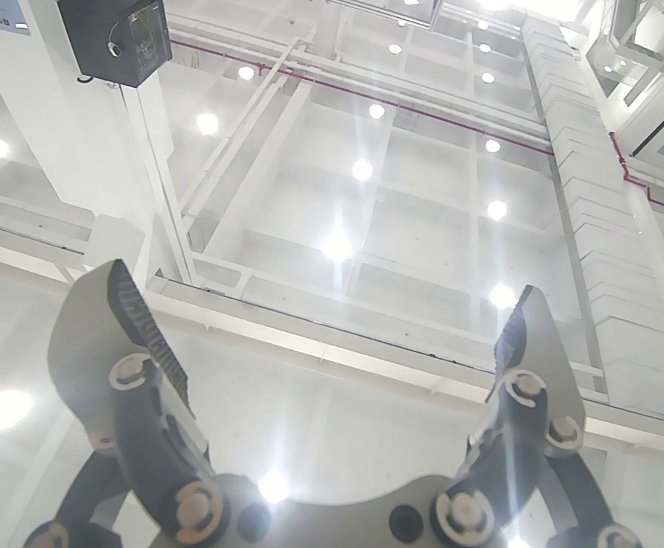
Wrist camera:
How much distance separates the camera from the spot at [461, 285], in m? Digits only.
3.388

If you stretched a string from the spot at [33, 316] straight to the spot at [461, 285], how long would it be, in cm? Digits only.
378.1

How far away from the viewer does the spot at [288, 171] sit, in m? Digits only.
4.003

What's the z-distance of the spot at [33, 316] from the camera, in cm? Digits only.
293.3

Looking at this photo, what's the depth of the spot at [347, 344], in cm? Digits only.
255.3

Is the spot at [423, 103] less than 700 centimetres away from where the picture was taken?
yes

